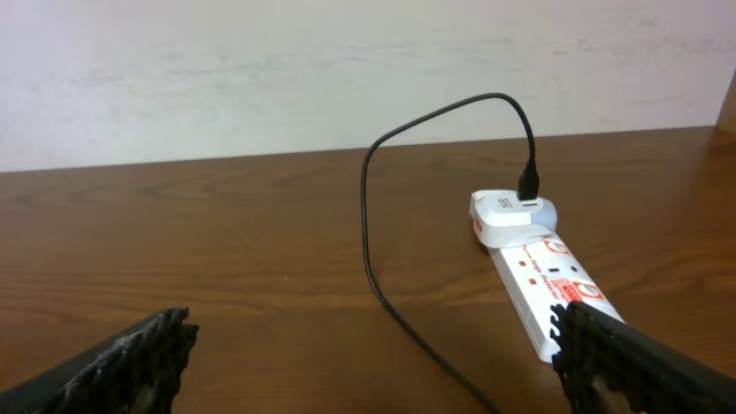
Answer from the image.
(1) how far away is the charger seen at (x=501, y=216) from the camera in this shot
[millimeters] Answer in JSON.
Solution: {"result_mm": 328}
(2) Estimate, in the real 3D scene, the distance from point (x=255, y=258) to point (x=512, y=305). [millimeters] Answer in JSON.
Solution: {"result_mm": 253}
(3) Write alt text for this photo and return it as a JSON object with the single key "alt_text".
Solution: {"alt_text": "A black cable plugged into a white device on a white power strip with red markings, on a brown wood-grain table in front of a pale wall, with dark gripper fingers in the foreground."}
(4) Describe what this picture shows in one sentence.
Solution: Two dark gripper fingers reach in from the bottom corners over a brown wood-grain table, where a black cable is plugged into a white device resting at the end of a white power strip with red markings.
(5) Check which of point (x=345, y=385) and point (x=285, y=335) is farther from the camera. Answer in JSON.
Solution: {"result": "point (x=285, y=335)"}
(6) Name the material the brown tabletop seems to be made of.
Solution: Wood, or a wood-look surface
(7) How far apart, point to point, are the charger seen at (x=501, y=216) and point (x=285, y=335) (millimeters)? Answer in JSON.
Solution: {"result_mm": 210}
